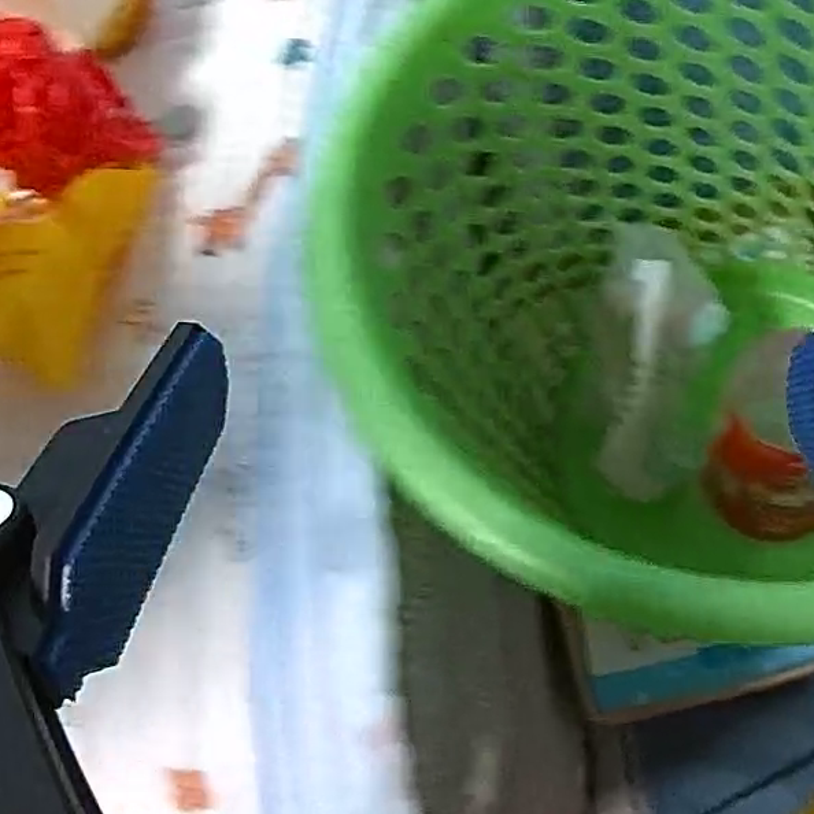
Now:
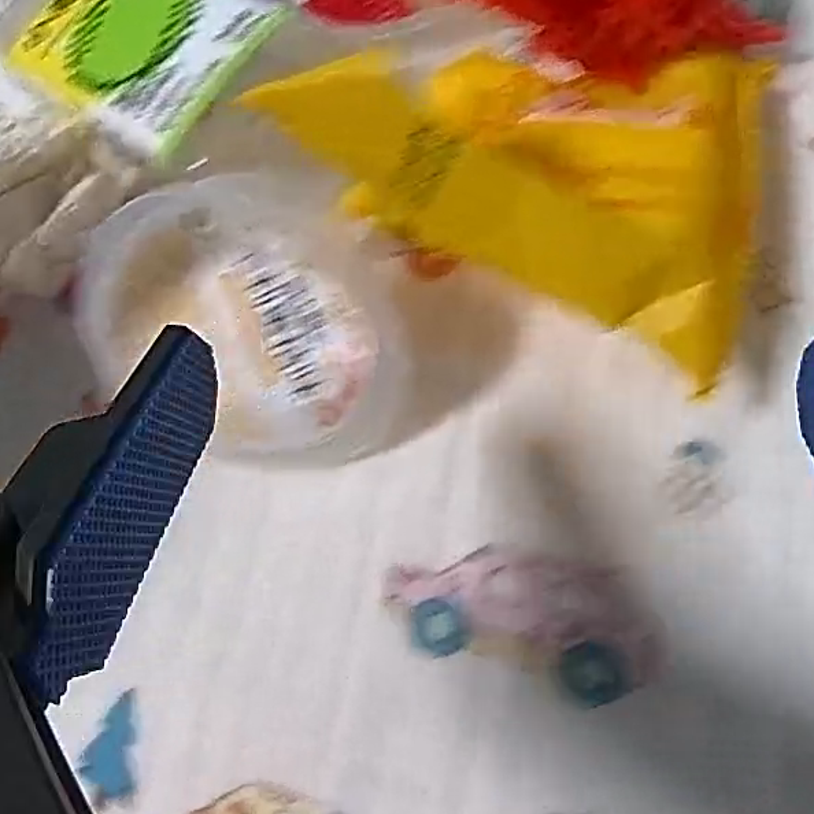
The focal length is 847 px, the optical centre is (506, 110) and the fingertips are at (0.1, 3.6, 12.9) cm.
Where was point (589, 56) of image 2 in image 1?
[28, 183]
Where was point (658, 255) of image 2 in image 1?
[24, 307]
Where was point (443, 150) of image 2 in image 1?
out of view
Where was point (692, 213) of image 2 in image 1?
[37, 273]
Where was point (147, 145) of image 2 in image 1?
out of view
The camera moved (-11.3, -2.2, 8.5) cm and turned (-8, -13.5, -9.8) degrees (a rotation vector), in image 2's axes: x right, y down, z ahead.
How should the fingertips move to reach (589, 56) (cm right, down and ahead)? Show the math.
In image 1: (28, 183)
Lens distortion: too large to triangulate
Depth by eye ≈ 18.9 cm
Right of the camera = (x - centre x) × depth / focal length = (589 - 506) × 18.9 / 847 = 1.9 cm
Down from the camera = (y - centre y) × depth / focal length = (56 - 110) × 18.9 / 847 = -1.2 cm
Offset = (right, down, depth) - fingertips = (1.9, -1.2, 18.9) - (0.1, 3.6, 12.9) = (1.8, -4.8, 6.0) cm
Would closing now pinch that exact spot? no
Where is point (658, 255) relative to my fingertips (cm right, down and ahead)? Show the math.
In image 1: (24, 307)
Lens distortion: too large to triangulate
Depth by eye ≈ 13.9 cm
Right of the camera = (x - centre x) × depth / focal length = (658 - 506) × 13.9 / 847 = 2.5 cm
Down from the camera = (y - centre y) × depth / focal length = (255 - 110) × 13.9 / 847 = 2.4 cm
Offset = (right, down, depth) - fingertips = (2.5, 2.4, 13.9) - (0.1, 3.6, 12.9) = (2.4, -1.2, 1.0) cm
Would closing now pinch that exact spot? maybe
